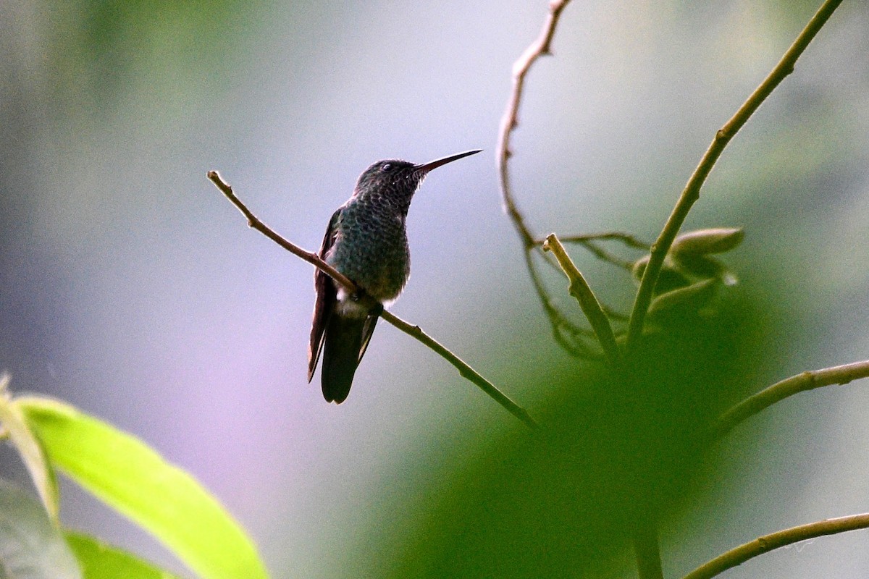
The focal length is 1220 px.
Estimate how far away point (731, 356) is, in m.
0.260
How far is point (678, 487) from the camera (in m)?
0.260
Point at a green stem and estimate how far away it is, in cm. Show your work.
Position in the image: (586, 301)
Edges: (550, 234), (620, 367)
Size in the image = sqrt((620 - 550)**2 + (367 - 234)**2) = 150 px
Physical size ~ 4.3 cm
Depth = focal length * physical size / size in the image = 1220 * 4.3 / 150 = 35.0 cm
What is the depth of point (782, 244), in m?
0.263
